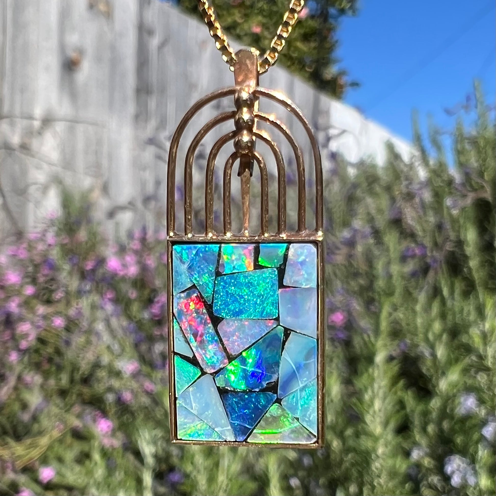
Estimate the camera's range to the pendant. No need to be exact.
7 centimeters
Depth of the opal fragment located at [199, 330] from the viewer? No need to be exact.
8 centimeters
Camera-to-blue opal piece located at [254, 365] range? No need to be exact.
7 centimeters
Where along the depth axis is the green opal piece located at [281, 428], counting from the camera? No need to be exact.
8 centimeters
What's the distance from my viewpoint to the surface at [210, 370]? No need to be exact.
8 centimeters
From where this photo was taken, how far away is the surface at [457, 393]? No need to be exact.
10 centimeters
